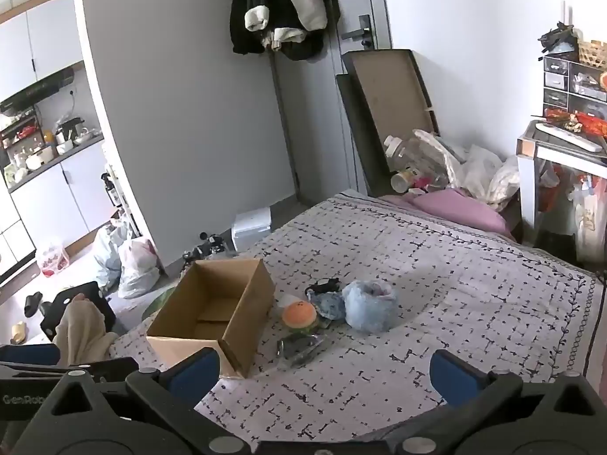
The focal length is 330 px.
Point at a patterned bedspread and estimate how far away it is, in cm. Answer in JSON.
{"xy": [496, 302], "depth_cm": 50.9}
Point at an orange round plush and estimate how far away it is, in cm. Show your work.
Pixel: (298, 316)
Endpoints: (283, 321), (315, 310)
Span in the image = √((315 − 283)² + (321 − 310)²) = 34 px
Physical span ≈ 5.6 cm
Distance from the camera = focal length × physical span / span in the image = 330 × 5.6 / 34 = 54.4 cm
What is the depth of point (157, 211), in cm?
141.9
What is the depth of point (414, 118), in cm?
105.9
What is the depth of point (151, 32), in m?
1.015
